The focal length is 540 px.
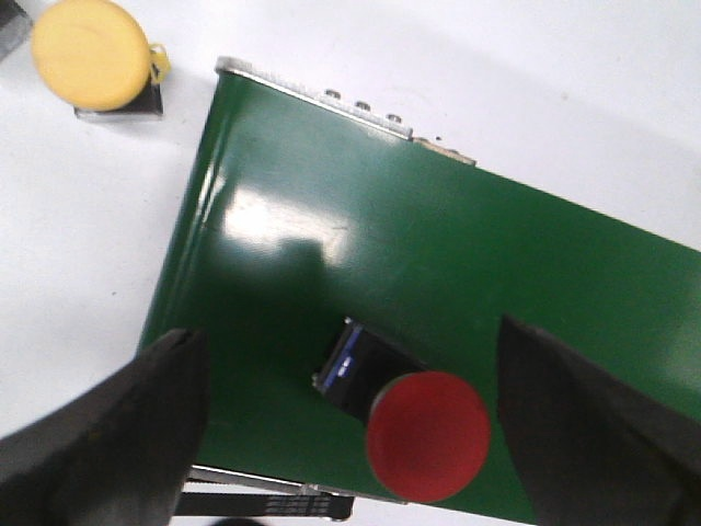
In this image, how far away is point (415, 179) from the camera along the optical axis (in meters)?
0.228

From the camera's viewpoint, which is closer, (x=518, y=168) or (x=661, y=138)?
(x=518, y=168)

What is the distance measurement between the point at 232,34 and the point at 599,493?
25.7 centimetres

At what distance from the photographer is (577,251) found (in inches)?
9.86

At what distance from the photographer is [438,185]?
23.1cm

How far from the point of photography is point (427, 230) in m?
0.231

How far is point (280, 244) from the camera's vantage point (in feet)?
0.709

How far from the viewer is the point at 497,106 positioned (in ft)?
1.027

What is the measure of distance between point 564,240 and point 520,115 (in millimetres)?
101

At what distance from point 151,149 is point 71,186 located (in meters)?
0.041

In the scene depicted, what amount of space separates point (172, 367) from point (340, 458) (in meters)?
0.152

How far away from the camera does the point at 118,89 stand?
0.633ft

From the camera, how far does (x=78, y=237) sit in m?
0.260

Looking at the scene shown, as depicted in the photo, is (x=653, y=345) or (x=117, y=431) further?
(x=653, y=345)

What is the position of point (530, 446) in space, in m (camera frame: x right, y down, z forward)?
(0.035, 0.040, 0.104)

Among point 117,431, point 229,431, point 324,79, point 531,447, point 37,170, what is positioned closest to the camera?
point 117,431

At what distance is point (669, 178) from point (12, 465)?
38.0 centimetres

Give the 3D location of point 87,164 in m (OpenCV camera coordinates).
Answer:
(-0.127, -0.035, 0.259)

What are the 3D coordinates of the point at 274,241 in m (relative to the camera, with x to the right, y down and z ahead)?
(-0.031, 0.001, 0.215)

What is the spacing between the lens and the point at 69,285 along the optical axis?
0.856 feet

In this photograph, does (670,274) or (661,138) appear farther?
(661,138)

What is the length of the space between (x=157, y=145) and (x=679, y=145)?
1.041 feet

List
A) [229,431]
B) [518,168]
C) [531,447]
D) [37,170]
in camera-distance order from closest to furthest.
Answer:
[531,447], [229,431], [37,170], [518,168]
